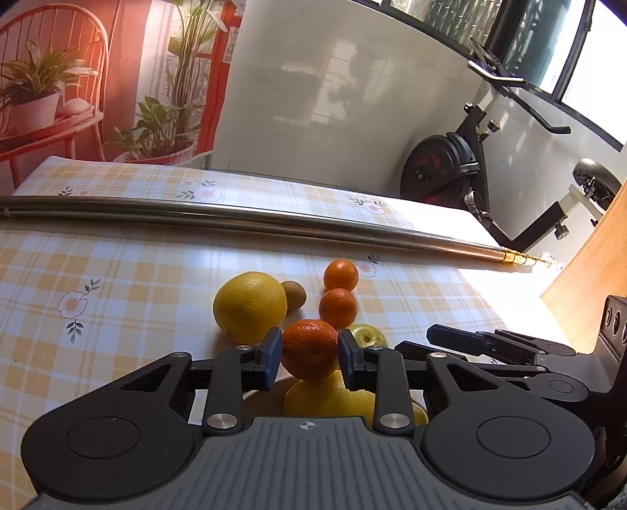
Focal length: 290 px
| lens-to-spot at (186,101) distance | 32.6 inches. |
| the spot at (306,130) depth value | 52.5 inches. |
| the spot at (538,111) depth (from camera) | 34.4 inches. |
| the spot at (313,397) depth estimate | 6.6 inches. |
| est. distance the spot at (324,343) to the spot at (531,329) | 16.7 inches. |
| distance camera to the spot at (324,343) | 5.7 inches. |
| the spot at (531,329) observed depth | 14.5 inches. |
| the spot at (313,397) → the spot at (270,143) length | 53.7 inches. |
